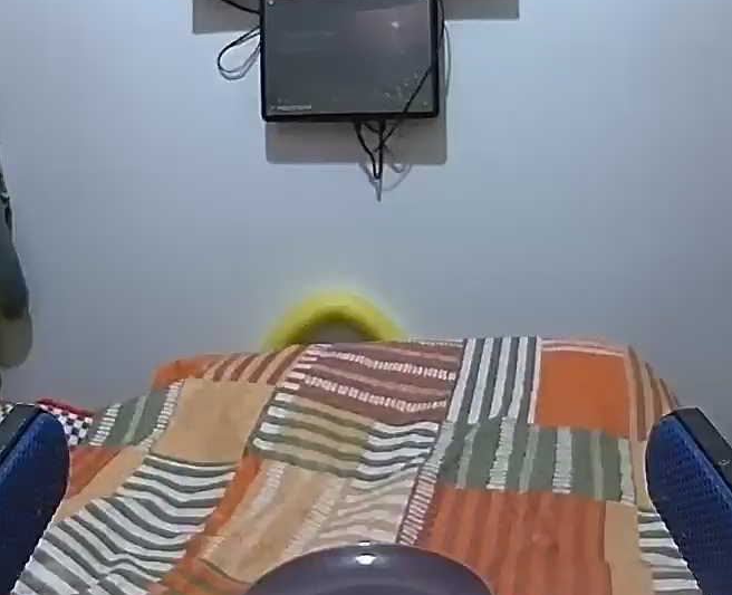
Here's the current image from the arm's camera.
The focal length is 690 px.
- Which of the striped patchwork cloth at [375, 447] or the surface at [229, 92] is the shorter distance from the camera?
- the striped patchwork cloth at [375, 447]
- I'm trying to tell which is farther from the camera, the surface at [645, 333] or the surface at [440, 348].
- the surface at [645, 333]
- Say the depth of the surface at [602, 287].
- about 1.51 meters
- The surface at [572, 412] or the surface at [252, 337], farther from camera?
- the surface at [252, 337]
- How far do you reckon the striped patchwork cloth at [375, 447] is from the surface at [645, 333]?
- about 1.01 meters
- What is the Euclidean distance between the surface at [252, 337] and the surface at [377, 116]?
- about 0.61 meters
